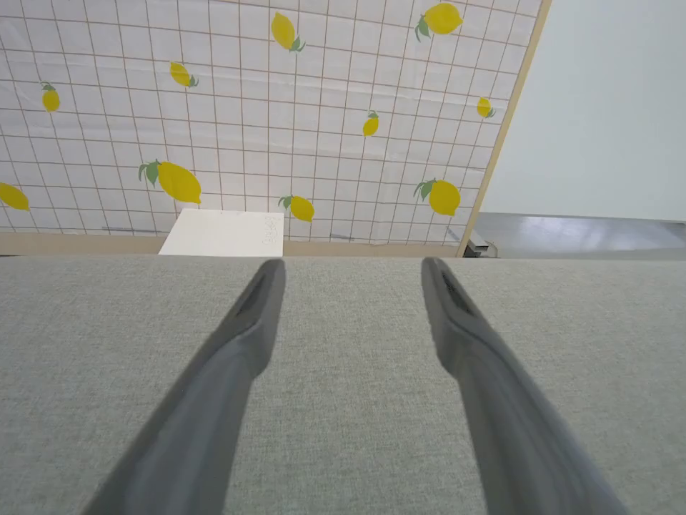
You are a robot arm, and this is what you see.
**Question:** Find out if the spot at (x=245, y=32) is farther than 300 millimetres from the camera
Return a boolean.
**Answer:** true

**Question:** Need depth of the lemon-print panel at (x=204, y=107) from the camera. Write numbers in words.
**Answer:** six hundred fifty-three millimetres

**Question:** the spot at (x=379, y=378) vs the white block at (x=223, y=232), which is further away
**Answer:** the white block at (x=223, y=232)

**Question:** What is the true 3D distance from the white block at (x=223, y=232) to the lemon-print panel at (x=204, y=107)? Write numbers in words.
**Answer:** two hundred forty-three millimetres

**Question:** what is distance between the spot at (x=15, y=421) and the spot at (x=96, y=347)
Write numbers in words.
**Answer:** fifty-one millimetres

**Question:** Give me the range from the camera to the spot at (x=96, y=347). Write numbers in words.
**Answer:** two hundred five millimetres

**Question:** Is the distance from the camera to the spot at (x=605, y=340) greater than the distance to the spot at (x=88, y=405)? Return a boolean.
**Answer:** true

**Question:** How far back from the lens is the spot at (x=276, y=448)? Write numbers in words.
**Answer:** one hundred sixty-seven millimetres

